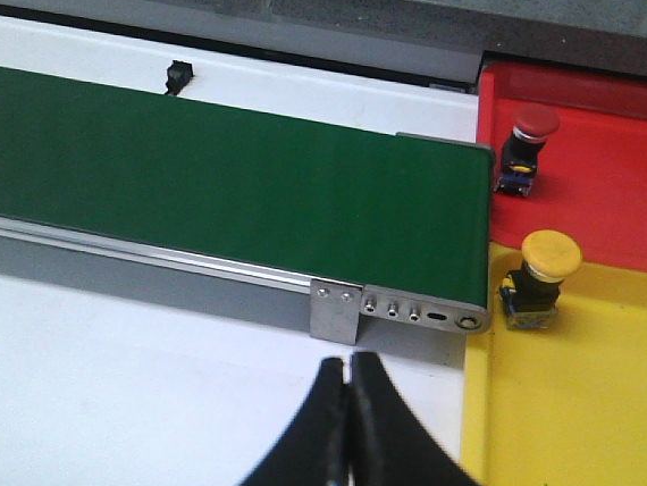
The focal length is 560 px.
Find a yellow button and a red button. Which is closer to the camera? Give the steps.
Yellow button: at (552, 256), depth: about 36.2 cm
Red button: at (535, 119), depth: about 44.9 cm
Compare the depths: 36.2 < 44.9
Closer to the camera: yellow button
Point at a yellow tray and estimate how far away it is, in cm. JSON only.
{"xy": [588, 412], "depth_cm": 37.4}
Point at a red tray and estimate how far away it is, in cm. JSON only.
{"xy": [623, 184], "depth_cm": 51.8}
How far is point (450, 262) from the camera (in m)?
0.36
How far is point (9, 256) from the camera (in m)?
0.43
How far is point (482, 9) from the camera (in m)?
0.53
